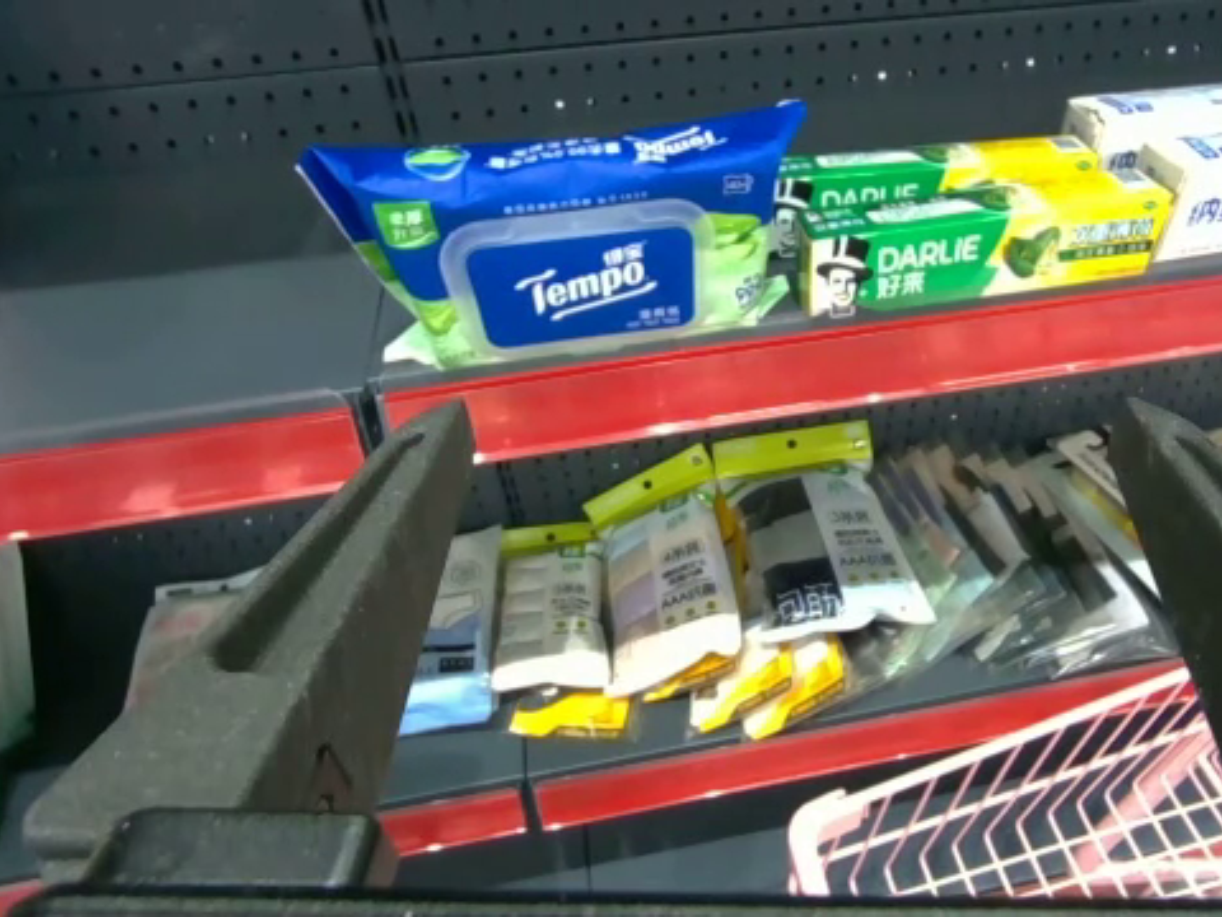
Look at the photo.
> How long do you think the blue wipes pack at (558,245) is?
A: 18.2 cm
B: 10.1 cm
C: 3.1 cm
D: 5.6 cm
A
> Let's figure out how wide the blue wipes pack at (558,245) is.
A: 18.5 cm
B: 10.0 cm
B
